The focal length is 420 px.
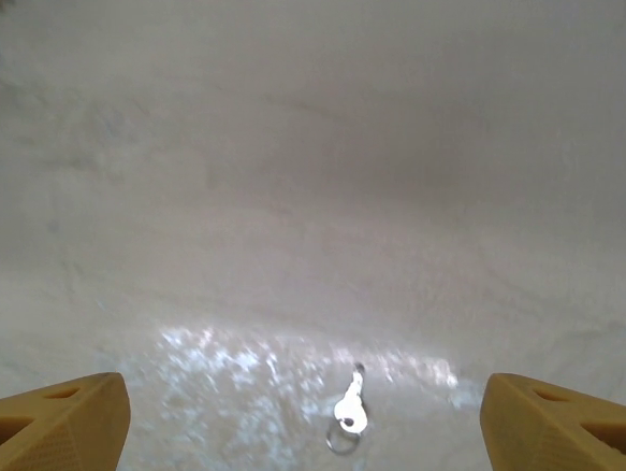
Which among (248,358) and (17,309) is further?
(17,309)

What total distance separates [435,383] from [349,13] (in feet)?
0.507

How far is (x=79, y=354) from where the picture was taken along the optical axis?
21.6cm

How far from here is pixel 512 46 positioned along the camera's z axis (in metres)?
0.156

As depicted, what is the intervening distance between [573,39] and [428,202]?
0.247ft

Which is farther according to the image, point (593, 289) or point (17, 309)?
point (17, 309)

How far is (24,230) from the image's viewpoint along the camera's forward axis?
21.2cm

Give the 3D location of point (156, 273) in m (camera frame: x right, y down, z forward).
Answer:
(-0.075, 0.018, 0.200)

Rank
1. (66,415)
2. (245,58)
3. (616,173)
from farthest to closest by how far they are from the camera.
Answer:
(245,58) > (616,173) > (66,415)

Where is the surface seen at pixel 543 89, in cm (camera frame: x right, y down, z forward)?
(8.4, -5.3, 15.6)

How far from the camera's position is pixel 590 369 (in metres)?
0.166

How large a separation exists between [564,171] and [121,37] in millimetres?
193

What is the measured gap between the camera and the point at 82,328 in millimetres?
213

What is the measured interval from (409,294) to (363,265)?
2.2 cm

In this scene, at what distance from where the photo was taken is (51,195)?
0.206 meters

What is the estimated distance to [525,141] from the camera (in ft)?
0.525

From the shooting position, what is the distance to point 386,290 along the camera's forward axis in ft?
0.585

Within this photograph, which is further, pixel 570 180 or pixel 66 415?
pixel 570 180

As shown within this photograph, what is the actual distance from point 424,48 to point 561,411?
135 millimetres

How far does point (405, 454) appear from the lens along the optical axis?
0.186m

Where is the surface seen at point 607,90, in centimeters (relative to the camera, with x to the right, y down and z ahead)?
(10.4, -5.1, 15.2)

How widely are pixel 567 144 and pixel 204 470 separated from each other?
0.219 metres

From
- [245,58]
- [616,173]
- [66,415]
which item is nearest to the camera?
[66,415]
